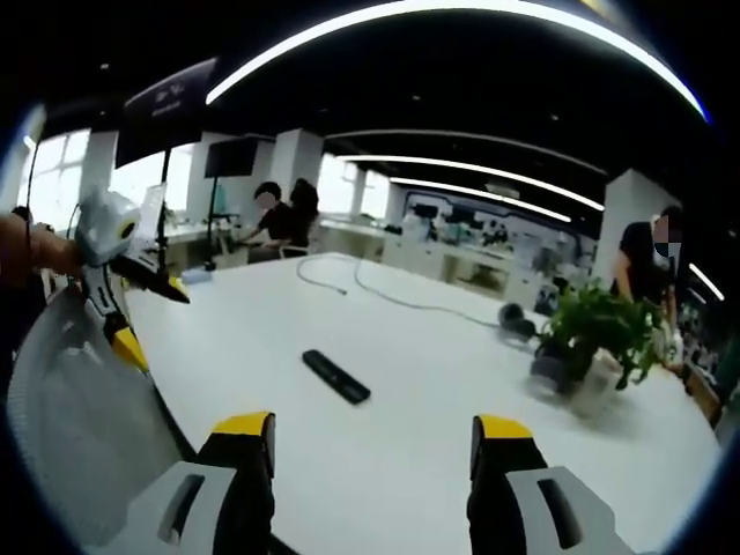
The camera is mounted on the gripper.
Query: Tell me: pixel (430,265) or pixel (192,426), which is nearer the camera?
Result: pixel (192,426)
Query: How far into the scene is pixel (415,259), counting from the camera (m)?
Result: 2.79
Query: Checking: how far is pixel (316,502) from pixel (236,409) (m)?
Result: 0.17
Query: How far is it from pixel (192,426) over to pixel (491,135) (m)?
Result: 4.06
